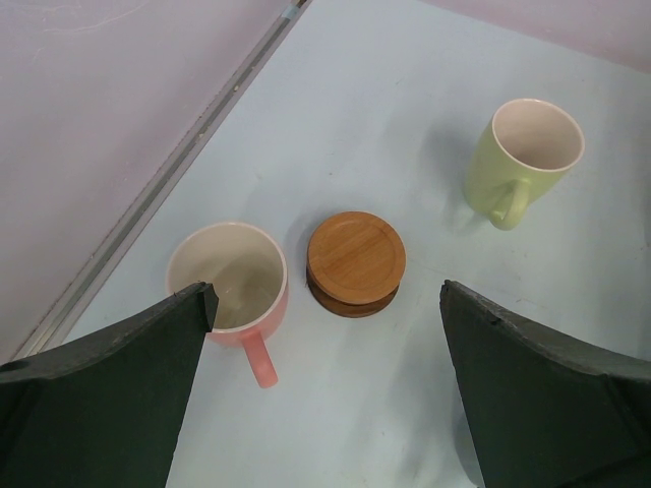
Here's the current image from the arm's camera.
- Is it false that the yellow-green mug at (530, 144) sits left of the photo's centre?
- yes
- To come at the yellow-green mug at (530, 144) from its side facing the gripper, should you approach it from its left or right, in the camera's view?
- left
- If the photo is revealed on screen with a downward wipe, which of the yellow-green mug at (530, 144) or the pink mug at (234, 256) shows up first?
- the yellow-green mug
